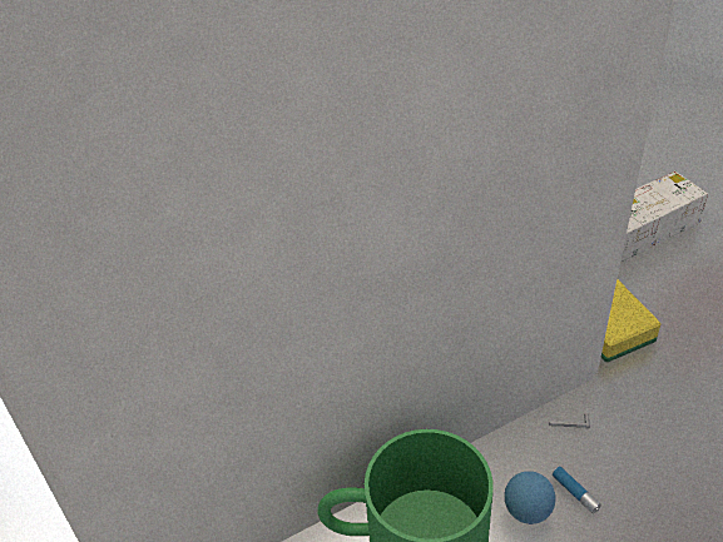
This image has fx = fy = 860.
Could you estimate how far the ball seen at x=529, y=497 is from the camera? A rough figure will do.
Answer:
It's about 26 inches away.
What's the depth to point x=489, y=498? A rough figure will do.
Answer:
I'd say 24 inches.
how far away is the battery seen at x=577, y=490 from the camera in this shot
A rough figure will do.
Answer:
Close to 27 inches.
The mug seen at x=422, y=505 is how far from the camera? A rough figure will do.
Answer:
The mug seen at x=422, y=505 sits about 27 inches away.
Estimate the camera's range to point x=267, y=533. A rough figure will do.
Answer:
26 inches from the camera.
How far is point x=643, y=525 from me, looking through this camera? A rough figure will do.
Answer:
It's 27 inches away.
